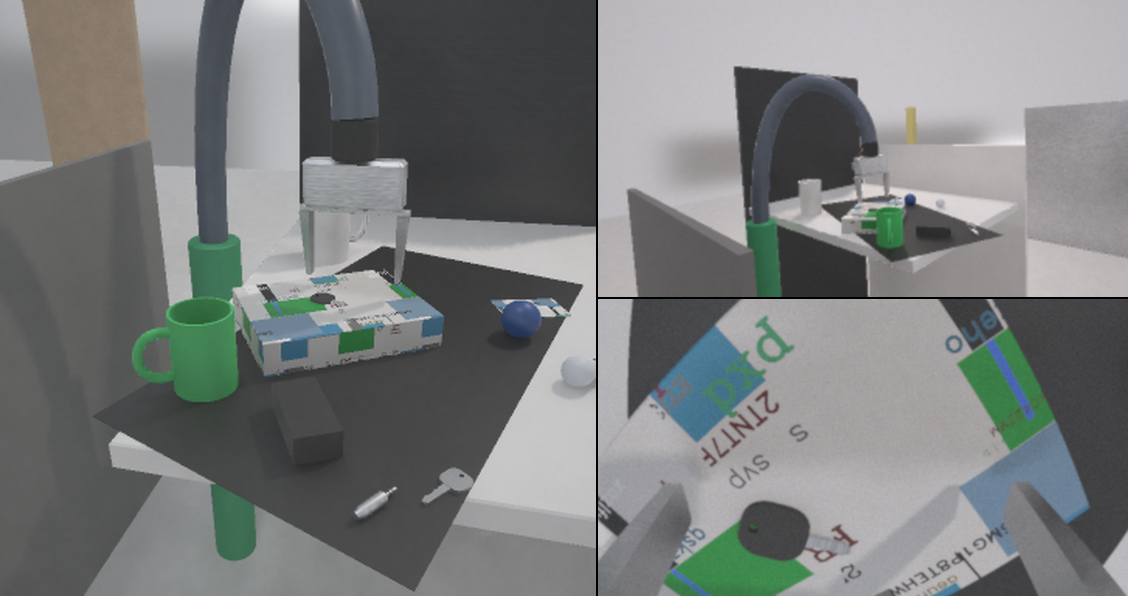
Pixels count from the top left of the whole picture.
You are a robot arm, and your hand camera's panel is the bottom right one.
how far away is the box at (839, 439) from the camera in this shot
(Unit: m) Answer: 0.125
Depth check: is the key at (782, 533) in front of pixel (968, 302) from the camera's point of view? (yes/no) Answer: no
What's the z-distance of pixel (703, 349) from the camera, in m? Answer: 0.107
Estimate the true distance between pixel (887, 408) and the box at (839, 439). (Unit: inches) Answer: 0.8
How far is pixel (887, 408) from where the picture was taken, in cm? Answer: 12.1
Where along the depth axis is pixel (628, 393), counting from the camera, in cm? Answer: 15.0
